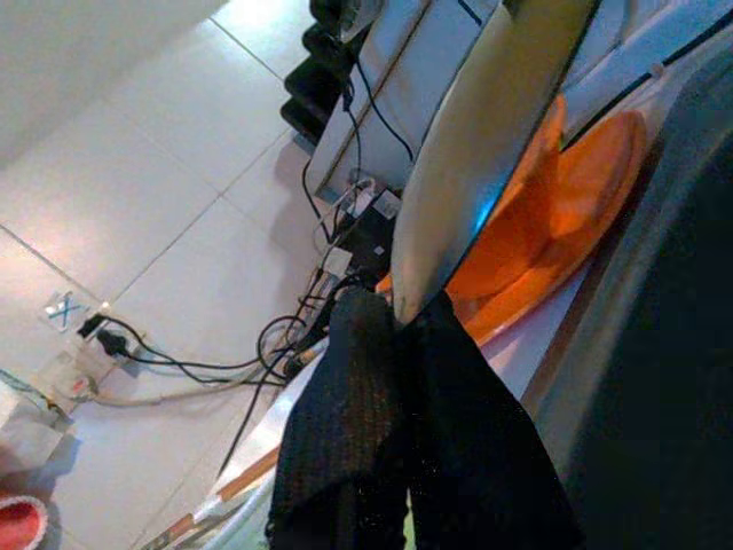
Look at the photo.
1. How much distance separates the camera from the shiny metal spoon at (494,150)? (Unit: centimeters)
7.2 cm
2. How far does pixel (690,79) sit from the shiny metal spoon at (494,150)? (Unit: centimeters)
32.9 cm
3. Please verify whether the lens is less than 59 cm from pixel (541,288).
yes
